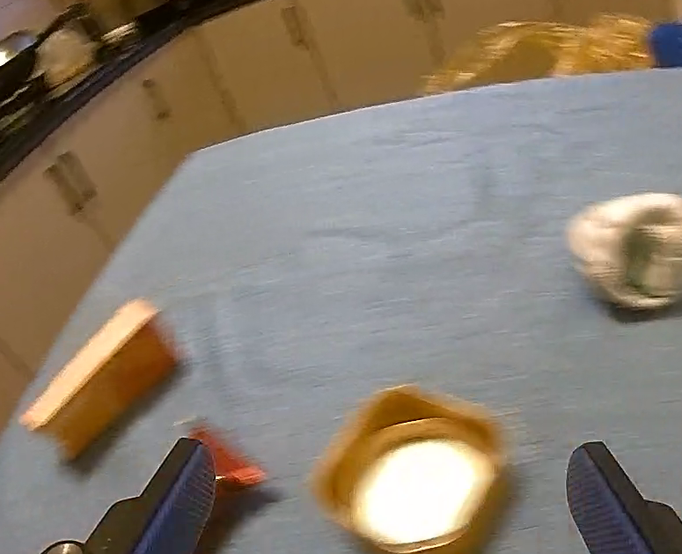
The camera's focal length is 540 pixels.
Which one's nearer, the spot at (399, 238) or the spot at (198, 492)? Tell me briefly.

Should be the spot at (198, 492).

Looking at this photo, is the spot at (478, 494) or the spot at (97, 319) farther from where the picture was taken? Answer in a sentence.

The spot at (97, 319) is the more distant one.

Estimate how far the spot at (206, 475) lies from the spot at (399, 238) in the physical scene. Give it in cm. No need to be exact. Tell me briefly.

Straight line: 27cm.

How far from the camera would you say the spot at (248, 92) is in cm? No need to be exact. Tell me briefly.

Maybe 171cm.

